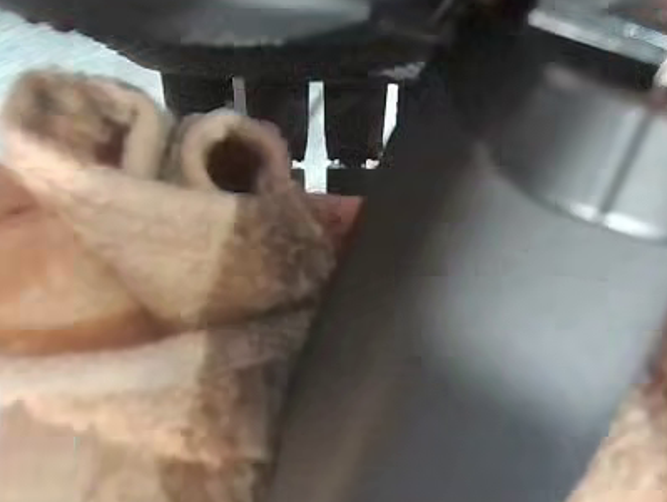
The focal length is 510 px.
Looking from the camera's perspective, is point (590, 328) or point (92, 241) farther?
point (92, 241)

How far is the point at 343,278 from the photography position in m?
0.067

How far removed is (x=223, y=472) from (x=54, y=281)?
0.041 metres

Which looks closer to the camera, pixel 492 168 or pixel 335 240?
pixel 492 168

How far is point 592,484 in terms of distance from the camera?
0.089 metres

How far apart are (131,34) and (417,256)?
4.6 centimetres

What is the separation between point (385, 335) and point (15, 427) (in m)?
0.063

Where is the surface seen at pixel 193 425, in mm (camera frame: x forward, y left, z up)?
(85, 23, -28)

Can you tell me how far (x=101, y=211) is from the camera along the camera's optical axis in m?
0.075

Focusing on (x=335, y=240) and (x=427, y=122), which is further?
(x=335, y=240)

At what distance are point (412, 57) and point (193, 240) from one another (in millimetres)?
42

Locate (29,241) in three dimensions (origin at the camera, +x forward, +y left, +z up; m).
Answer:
(0.078, 0.047, 0.001)

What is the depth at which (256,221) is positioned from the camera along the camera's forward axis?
78 mm

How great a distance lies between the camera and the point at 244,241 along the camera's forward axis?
3.10 inches

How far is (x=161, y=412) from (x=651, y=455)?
82mm

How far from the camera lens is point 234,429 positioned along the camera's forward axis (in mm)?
84

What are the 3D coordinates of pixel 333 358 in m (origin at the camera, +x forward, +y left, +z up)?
(0.066, 0.000, -0.014)

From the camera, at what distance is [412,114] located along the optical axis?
60mm

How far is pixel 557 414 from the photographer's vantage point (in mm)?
59

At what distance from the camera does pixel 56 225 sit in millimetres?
78

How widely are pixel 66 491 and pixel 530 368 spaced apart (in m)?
0.074
